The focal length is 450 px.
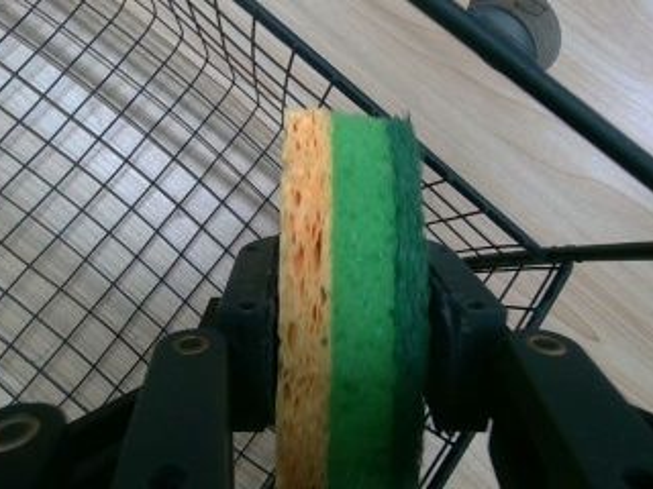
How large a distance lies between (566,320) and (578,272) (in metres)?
0.023

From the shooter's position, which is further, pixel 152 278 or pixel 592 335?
pixel 592 335

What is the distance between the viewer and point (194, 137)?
17.4cm

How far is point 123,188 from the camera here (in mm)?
165

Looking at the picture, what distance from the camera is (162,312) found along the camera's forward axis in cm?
16.3

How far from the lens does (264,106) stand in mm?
182

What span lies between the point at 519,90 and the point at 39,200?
0.210m

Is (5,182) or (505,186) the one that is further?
(505,186)

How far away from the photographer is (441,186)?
19.4cm

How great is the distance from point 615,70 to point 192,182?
21.0 cm

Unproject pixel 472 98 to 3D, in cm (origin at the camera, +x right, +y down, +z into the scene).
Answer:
(6.6, -6.6, 20.4)

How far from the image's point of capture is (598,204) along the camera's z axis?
0.693ft

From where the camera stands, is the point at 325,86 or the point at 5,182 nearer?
the point at 5,182

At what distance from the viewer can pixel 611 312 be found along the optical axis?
8.08 inches

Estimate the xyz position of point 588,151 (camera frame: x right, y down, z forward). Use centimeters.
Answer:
(12.3, -4.4, 21.4)

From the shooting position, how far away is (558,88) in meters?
0.066

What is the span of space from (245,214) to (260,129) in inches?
1.42
